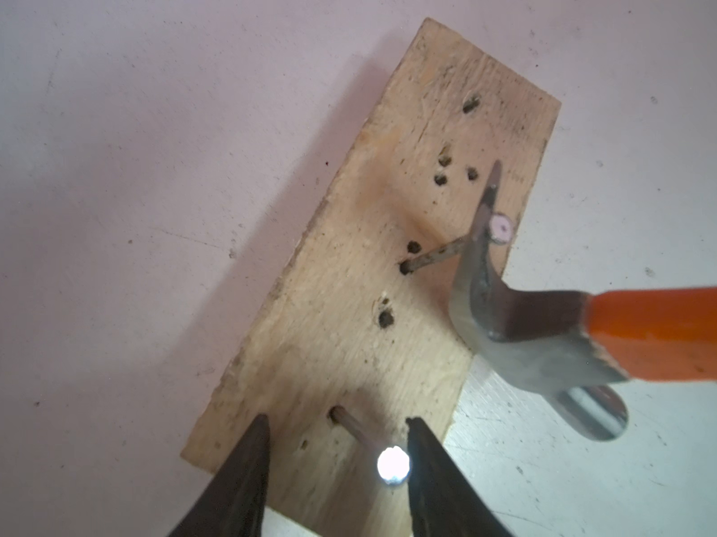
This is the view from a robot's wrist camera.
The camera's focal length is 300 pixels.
**distance from camera to the spot at pixel x=77, y=434 in millimeters? No need to be exact.**
115 mm

**How far is the spot at pixel x=415, y=478 from me, looking through this camera in millimeters? No need to be exact.**
87 mm

**How much farther from the viewer is the spot at pixel x=634, y=251 than the spot at pixel x=166, y=119 in millimeters? No need to be exact.**
52 mm

**hey which is further back, the spot at pixel x=404, y=122 or the spot at pixel x=666, y=455**
the spot at pixel x=666, y=455

